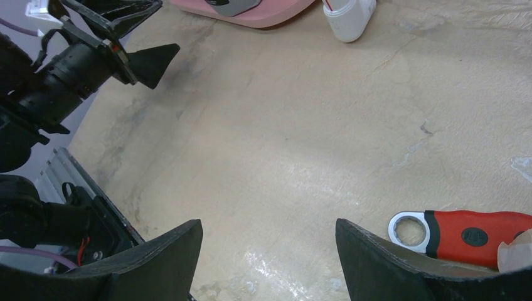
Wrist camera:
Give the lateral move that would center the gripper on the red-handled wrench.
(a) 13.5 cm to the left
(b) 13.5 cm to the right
b
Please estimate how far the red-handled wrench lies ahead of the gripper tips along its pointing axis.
1.3 cm
